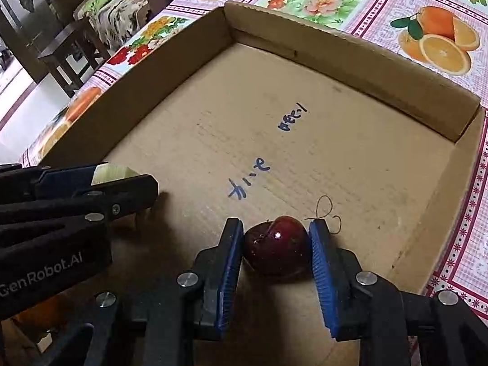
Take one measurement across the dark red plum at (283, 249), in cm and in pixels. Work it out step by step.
Actual span ~ 2.7 cm
Endpoints: (246, 261), (309, 241)
Apparent span = sqrt((309 - 246)**2 + (261 - 241)**2) = 66 px
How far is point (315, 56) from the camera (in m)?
0.181
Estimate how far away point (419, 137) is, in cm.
15.0
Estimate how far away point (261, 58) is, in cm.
20.7
